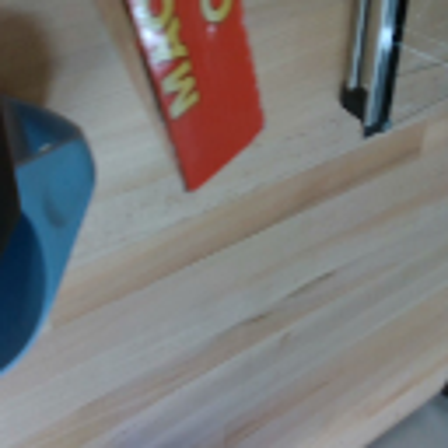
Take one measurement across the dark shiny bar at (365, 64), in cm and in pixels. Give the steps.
True size ≈ 4.0 cm
Opposite edges: (348, 62), (396, 69)
Size in the image = √((396 − 348)² + (69 − 62)²) = 49 px
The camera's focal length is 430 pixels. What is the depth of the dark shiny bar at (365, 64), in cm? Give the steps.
Depth = focal length × true size / size in the image = 430 × 4.0 / 49 = 35.1 cm
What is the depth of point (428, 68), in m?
0.43
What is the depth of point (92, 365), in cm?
37.9
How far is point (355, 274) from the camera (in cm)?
50.8
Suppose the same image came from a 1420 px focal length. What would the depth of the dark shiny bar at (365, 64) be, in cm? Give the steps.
Depth = focal length × true size / size in the image = 1420 × 4.0 / 49 = 115.9 cm
